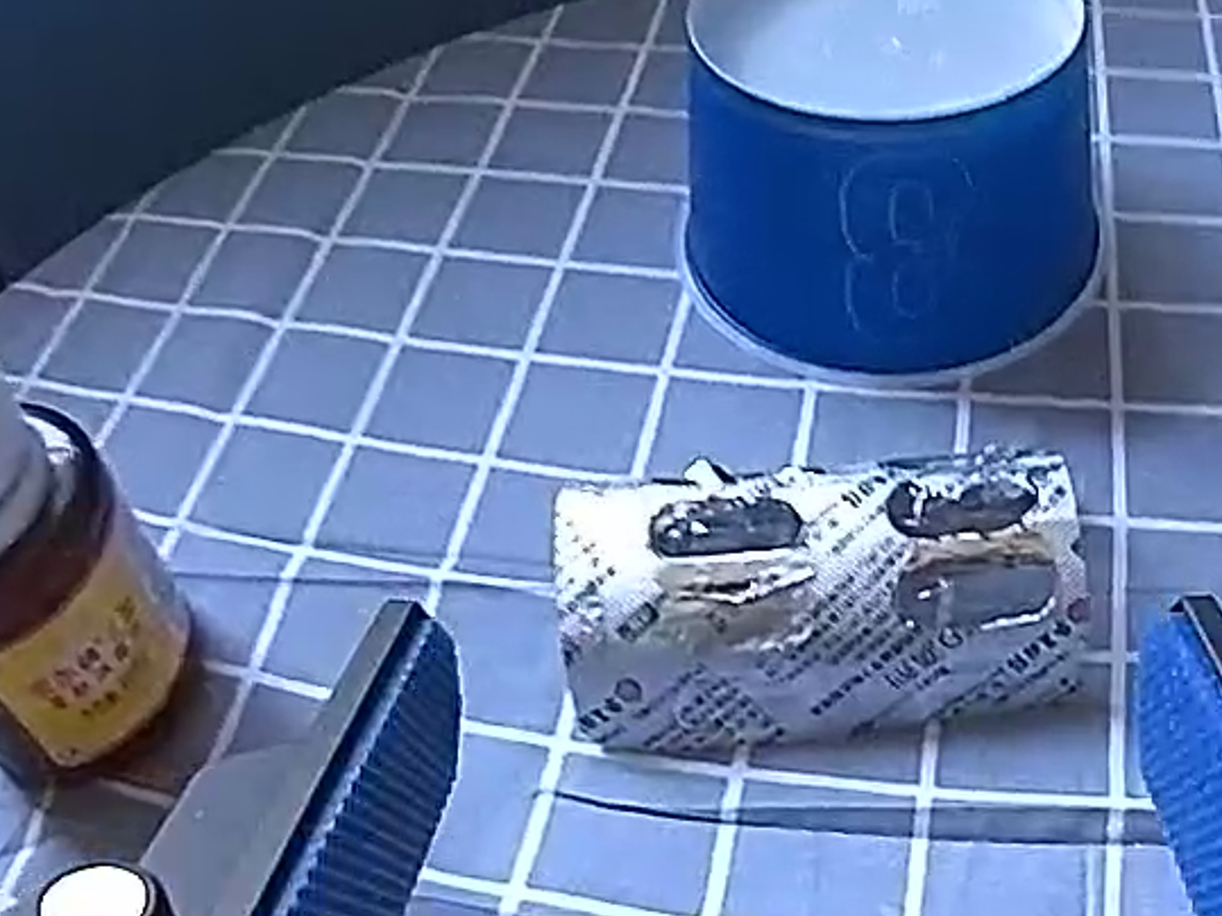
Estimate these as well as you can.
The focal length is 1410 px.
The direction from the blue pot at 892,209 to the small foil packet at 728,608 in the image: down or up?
Down.
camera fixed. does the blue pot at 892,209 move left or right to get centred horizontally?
Left.
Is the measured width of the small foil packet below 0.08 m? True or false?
True.
